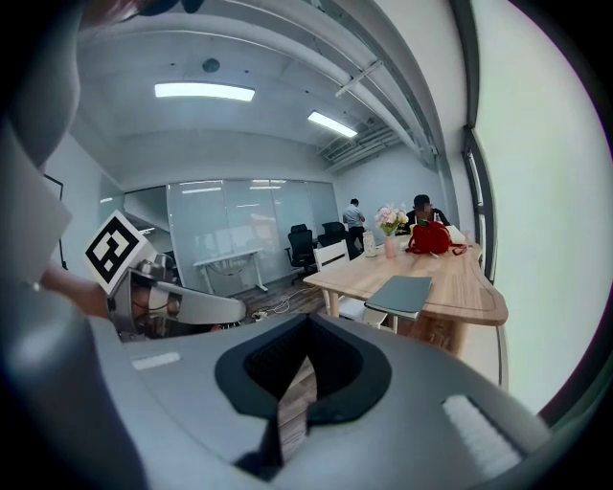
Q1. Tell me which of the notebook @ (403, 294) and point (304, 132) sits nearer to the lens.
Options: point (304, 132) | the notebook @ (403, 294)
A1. the notebook @ (403, 294)

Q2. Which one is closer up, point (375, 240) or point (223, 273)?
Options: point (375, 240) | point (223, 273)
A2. point (223, 273)

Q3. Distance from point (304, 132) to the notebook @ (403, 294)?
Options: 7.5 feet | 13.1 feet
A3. 13.1 feet

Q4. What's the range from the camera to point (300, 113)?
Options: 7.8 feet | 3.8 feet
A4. 7.8 feet

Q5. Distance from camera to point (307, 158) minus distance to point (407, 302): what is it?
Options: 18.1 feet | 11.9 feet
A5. 11.9 feet

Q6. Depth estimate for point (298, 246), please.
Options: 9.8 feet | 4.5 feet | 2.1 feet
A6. 9.8 feet

